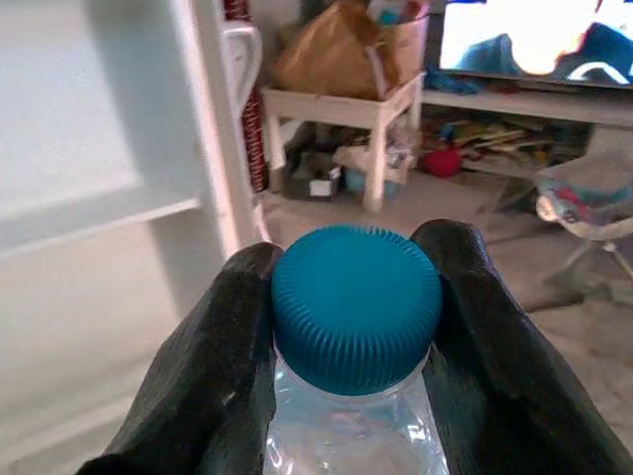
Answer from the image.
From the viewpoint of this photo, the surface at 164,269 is 51.2cm away.
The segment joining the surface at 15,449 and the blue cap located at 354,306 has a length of 54.5cm.
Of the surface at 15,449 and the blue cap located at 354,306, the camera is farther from the surface at 15,449.
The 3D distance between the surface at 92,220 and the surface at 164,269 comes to 13.7cm.
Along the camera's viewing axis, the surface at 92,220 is 38.8cm out.
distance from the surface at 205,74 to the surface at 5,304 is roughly 32.2cm
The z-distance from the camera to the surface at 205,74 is 36.5cm.
